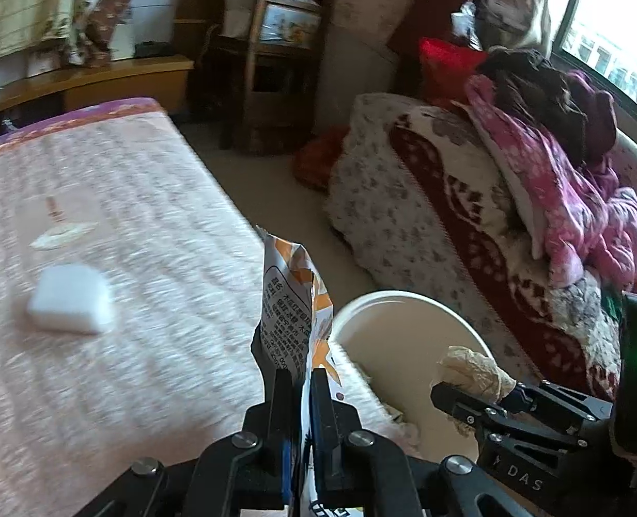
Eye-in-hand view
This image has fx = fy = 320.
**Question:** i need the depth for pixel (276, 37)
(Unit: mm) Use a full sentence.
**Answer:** The depth of pixel (276, 37) is 1108 millimetres.

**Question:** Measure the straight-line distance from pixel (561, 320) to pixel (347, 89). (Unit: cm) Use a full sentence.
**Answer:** Measured point to point, pixel (561, 320) and pixel (347, 89) are 135.1 centimetres apart.

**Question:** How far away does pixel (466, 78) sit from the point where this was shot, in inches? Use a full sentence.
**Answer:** The z-distance from the camera to pixel (466, 78) is 27.8 inches.

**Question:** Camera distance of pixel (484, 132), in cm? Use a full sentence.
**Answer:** Seen from the camera, pixel (484, 132) lies at a depth of 62.6 centimetres.

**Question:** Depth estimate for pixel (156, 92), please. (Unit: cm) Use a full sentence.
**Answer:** Pixel (156, 92) has a depth from the camera of 108.1 centimetres.

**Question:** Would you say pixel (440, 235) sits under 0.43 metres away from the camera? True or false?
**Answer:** False

